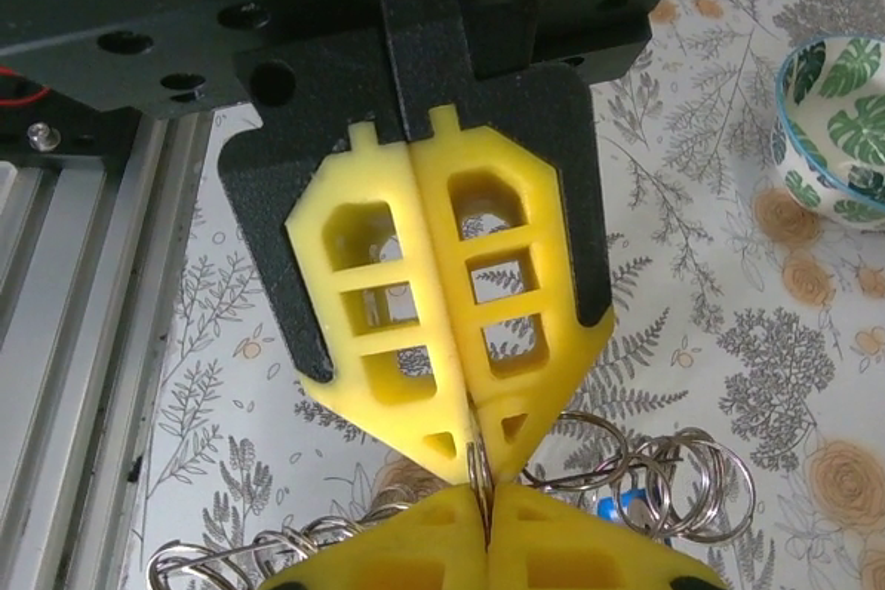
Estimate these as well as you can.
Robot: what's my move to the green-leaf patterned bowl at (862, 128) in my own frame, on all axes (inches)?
9.1 inches right, then 0.7 inches up, then 11.1 inches forward
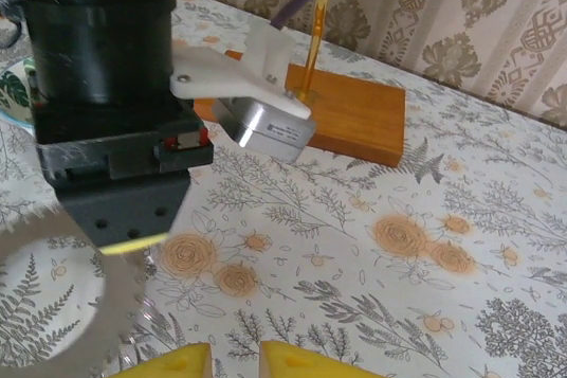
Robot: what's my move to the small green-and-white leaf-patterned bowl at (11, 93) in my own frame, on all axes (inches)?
7.6 inches left, then 0.3 inches up, then 11.8 inches forward
